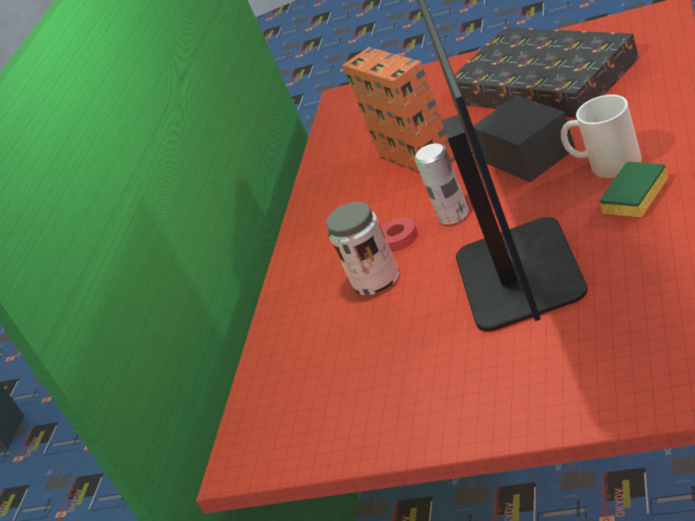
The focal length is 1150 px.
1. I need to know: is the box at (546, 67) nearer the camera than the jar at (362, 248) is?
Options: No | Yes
No
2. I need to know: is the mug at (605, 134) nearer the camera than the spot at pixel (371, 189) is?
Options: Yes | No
Yes
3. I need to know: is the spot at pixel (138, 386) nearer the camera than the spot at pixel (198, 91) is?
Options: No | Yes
Yes
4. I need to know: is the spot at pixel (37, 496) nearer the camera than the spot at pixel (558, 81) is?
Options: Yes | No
No
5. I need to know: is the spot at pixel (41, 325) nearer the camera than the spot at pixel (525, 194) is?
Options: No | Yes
Yes
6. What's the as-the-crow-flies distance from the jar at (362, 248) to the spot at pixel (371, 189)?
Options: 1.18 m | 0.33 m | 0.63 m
0.33 m
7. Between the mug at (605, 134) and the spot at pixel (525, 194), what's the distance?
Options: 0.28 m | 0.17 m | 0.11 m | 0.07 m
0.17 m
